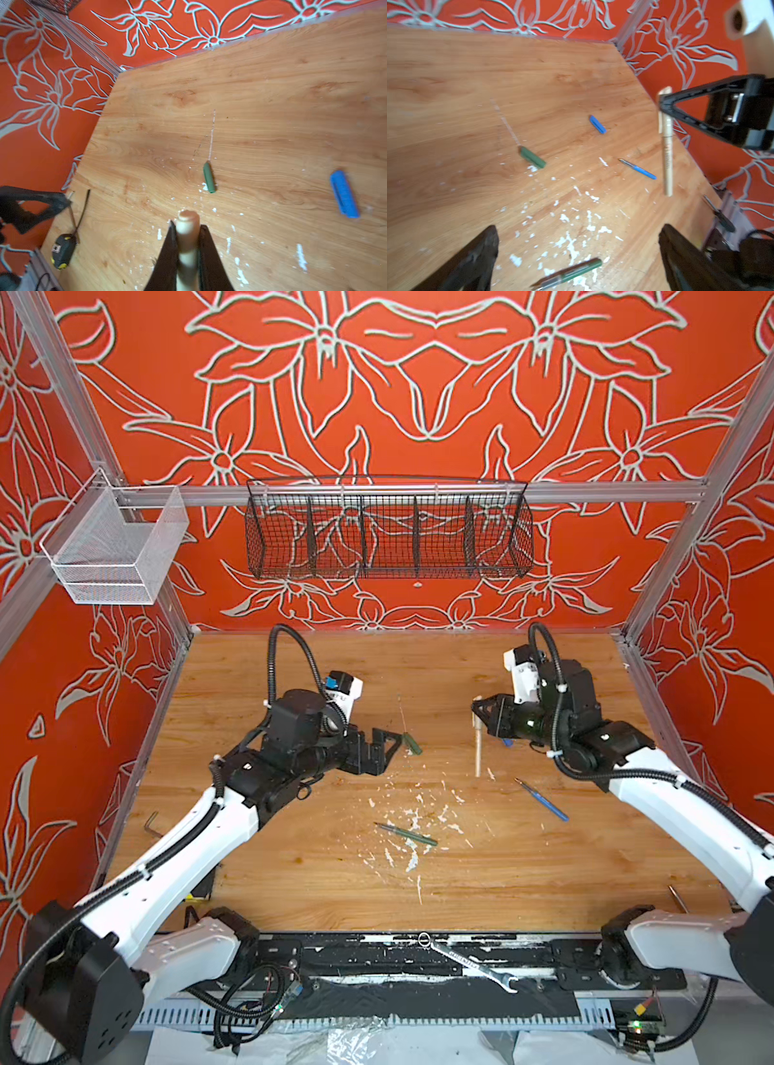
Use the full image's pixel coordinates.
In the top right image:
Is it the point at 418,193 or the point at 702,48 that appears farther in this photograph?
the point at 702,48

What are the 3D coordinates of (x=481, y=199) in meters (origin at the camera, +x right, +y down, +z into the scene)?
(-0.163, 0.081, 0.269)

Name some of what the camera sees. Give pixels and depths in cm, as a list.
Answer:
- beige cap [666,91]: 20.0 cm

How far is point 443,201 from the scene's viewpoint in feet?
0.807

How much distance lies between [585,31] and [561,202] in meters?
0.606

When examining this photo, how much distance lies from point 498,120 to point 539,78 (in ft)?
0.552

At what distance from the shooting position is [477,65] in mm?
367

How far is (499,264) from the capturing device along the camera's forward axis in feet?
0.806

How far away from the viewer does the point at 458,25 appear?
0.400 meters

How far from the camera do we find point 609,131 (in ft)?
1.537

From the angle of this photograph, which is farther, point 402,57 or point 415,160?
point 402,57

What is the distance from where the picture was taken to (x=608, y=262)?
31.8 centimetres

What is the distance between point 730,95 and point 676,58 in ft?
1.863

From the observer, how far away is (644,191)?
43.2 centimetres

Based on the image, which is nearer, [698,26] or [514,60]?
[514,60]

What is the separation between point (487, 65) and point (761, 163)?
2.806 ft

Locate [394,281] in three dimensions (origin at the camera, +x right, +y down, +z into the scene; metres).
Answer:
(-0.223, 0.151, 0.197)

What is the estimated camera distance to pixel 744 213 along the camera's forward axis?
603 millimetres
